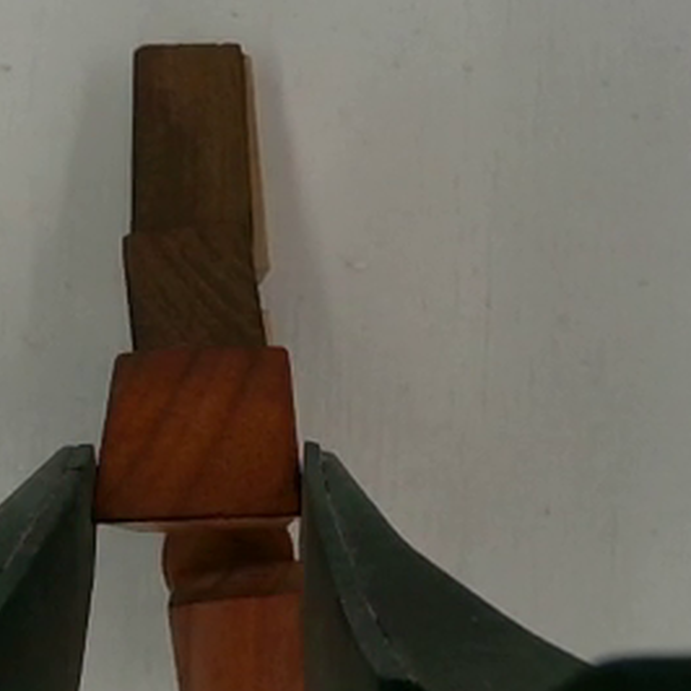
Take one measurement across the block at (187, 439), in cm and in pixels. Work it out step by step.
Physical size ≈ 2.9 cm
Edge pixels: (102, 439), (297, 439)
Apparent size = 297 - 102 = 195 px
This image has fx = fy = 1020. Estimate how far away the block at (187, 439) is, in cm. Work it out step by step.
Distance = focal length × physical size / apparent size = 1020 × 2.9 / 195 = 15.2 cm
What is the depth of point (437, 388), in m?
0.302
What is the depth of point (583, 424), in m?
0.304
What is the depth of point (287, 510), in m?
0.142
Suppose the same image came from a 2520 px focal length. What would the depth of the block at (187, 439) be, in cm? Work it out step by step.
Distance = focal length × physical size / apparent size = 2520 × 2.9 / 195 = 37.5 cm
